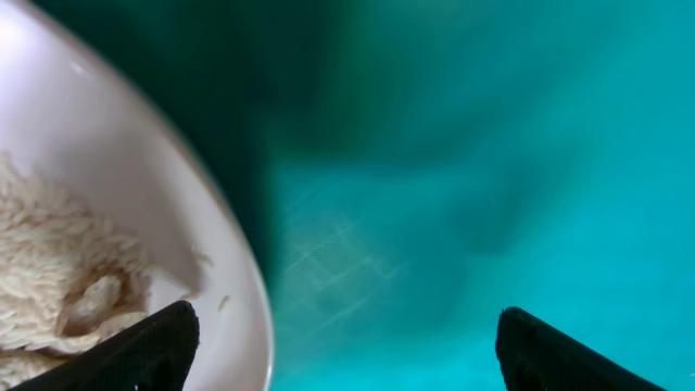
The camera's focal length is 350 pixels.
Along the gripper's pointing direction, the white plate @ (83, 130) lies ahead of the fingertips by 0.3 in.
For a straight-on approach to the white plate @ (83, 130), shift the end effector 2.4 in to the left and 2.0 in up.
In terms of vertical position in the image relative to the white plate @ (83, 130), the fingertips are further down.
